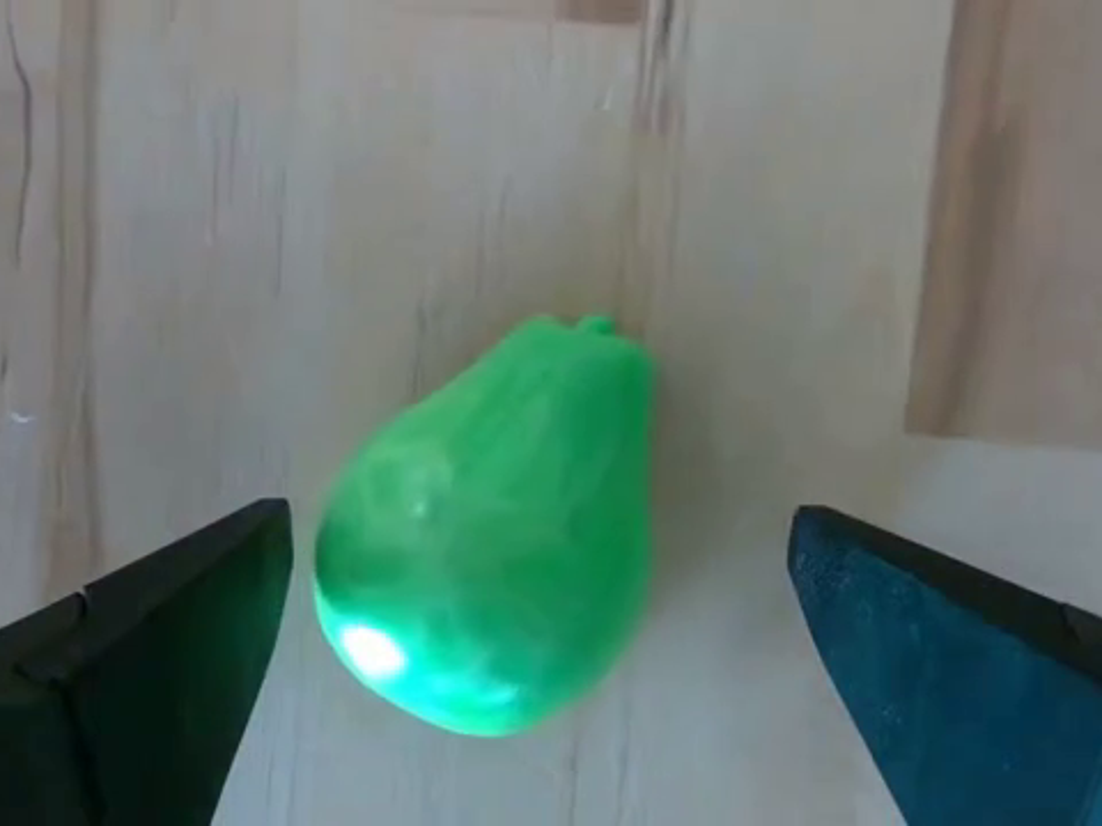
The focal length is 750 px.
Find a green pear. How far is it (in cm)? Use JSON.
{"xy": [492, 551], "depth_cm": 8.9}
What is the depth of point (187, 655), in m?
0.076
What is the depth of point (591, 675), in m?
0.095
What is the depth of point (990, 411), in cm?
10.8
